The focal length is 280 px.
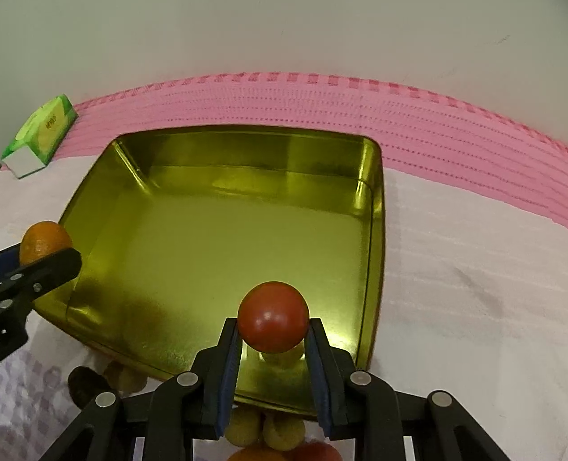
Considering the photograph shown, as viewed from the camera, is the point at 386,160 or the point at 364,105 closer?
the point at 386,160

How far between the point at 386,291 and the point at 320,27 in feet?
0.972

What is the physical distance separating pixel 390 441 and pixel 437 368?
5.05 inches

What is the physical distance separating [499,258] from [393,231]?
0.100 metres

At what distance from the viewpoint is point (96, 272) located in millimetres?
197

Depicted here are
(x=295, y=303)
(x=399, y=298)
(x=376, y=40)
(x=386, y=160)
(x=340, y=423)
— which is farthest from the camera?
(x=376, y=40)

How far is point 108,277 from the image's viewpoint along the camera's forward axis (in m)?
0.194

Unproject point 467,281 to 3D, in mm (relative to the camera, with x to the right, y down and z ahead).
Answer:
(136, 34, 170)

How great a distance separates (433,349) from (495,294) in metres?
0.072

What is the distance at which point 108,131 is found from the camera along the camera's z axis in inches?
12.42

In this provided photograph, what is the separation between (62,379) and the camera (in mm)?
148

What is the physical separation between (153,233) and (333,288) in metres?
0.151

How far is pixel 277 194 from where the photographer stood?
0.221 m

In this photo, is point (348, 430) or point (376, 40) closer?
point (348, 430)

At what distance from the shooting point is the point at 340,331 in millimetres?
162

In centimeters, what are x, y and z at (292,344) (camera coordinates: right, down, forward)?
(0.4, 4.6, 10.5)

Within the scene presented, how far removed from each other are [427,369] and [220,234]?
175 millimetres

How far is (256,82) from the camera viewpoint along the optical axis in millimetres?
317

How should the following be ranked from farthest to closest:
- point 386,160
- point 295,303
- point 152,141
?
1. point 386,160
2. point 152,141
3. point 295,303

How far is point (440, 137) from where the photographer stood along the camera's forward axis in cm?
24.7

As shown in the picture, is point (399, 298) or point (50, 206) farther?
point (50, 206)

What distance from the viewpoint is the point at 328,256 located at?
0.624 ft

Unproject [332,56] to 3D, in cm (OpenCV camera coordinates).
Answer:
(6.2, -21.8, 29.1)
